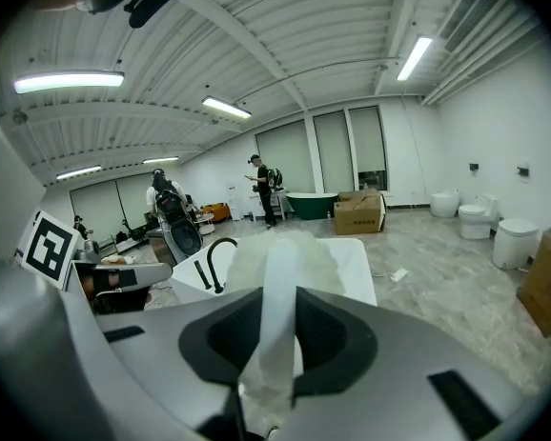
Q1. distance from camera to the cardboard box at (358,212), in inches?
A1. 80.0

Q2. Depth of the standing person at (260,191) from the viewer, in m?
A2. 3.150

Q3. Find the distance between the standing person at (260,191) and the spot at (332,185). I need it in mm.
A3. 1845

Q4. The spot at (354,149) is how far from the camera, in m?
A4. 2.920

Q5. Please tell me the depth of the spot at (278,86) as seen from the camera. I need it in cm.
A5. 213.2

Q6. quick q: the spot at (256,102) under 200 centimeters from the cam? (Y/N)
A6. N

